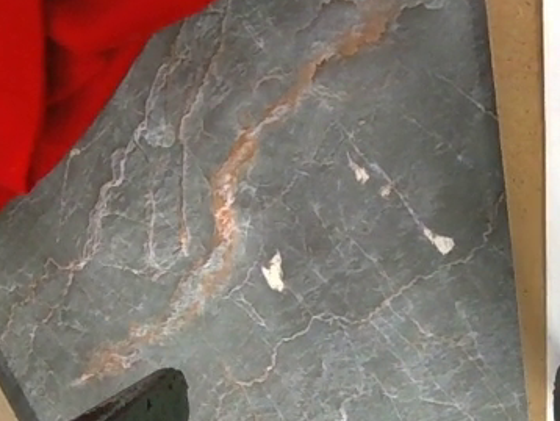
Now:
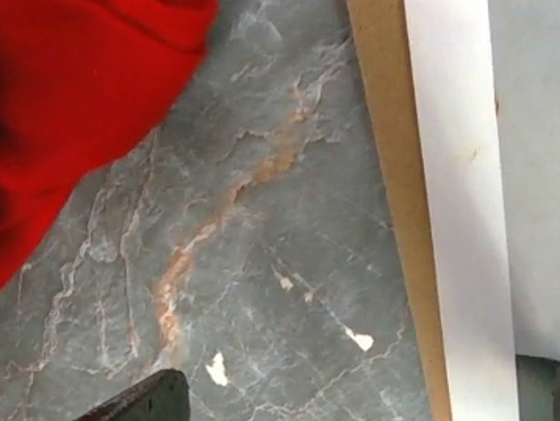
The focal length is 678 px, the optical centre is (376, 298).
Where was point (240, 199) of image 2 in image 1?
[319, 76]
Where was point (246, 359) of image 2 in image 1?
[307, 261]
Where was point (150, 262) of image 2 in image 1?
[211, 148]
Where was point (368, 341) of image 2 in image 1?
[448, 244]
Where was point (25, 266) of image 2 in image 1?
[73, 152]
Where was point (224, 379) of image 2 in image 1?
[280, 284]
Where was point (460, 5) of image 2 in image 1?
out of view
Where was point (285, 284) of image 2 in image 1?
[360, 175]
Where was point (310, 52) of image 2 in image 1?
out of view
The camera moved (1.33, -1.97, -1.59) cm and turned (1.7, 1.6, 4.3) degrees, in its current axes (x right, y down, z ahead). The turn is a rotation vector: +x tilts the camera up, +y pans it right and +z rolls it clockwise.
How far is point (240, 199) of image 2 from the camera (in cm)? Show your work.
Same point in image 1: (319, 76)
Lens distortion: small
Without the rotation = (319, 76) rotated by (-1.7, -1.6, -4.3) degrees = (285, 103)
Shift in y = 103 − 199 = -96 px
Pixels from centre = 103 − 298 = -195 px
Depth = (focal length × move down − pixels from centre × move ahead) ÷ shift = (678 × (-1.97) − (-195) × (-1.59)) ÷ (-96) = (-1335.66 − 310.05) ÷ (-96) = -1645.71 ÷ (-96) = 17.1 cm
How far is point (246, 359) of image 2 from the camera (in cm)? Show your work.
Same point in image 1: (307, 261)
Lens distortion: small
Without the rotation = (307, 261) rotated by (-1.7, -1.6, -4.3) degrees = (286, 287)
Shift in y = 287 − 359 = -72 px
Pixels from centre = 287 − 298 = -11 px
Depth = (focal length × move down − pixels from centre × move ahead) ÷ shift = (678 × (-1.97) − (-11) × (-1.59)) ÷ (-72) = (-1335.66 − 17.49) ÷ (-72) = -1353.15 ÷ (-72) = 18.8 cm
